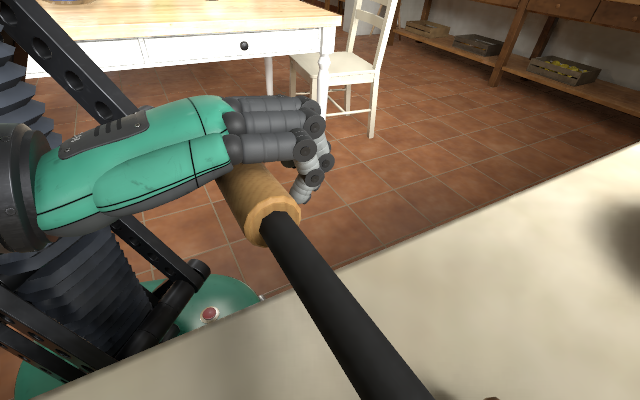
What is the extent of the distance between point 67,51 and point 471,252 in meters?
0.456

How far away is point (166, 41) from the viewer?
3.657ft

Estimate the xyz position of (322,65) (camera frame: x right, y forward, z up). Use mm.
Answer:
(12, 1458, 635)

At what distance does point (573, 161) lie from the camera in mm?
2012

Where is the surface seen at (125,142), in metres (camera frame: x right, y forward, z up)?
(-0.090, 0.143, 0.027)

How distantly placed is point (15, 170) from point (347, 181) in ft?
5.286

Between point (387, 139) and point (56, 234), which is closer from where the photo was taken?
point (56, 234)

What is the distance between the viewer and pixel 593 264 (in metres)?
0.192

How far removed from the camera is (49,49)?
1.211ft

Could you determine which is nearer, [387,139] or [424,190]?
[424,190]

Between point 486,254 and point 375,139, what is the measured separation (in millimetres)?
1977

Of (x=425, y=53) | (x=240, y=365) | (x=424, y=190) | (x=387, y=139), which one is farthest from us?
(x=425, y=53)

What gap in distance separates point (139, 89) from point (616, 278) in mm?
3047

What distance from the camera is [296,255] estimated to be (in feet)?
0.370

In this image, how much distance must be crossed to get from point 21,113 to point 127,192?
1.148ft

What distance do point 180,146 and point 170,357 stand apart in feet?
0.309

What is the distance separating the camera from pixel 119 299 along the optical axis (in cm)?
55.7

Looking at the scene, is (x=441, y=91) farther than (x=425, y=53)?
No

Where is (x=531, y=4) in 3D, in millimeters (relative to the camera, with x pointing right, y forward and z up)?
(1764, 2575, 1630)

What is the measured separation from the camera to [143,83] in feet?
8.708

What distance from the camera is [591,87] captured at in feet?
8.475

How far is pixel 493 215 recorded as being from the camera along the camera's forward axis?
8.77 inches

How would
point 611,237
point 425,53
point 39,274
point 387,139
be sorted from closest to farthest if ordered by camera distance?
point 611,237
point 39,274
point 387,139
point 425,53
